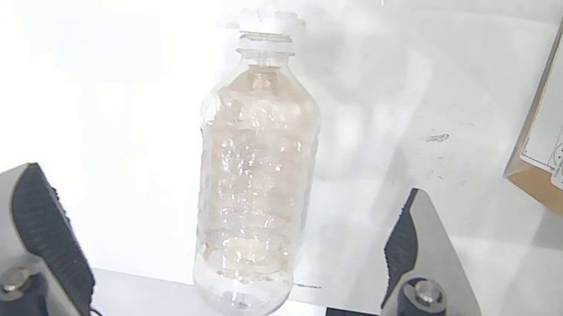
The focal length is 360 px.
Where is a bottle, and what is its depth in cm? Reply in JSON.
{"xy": [261, 120], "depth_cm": 18.1}
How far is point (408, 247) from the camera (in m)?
0.107
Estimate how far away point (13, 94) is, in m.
0.259
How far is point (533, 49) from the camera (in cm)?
19.8
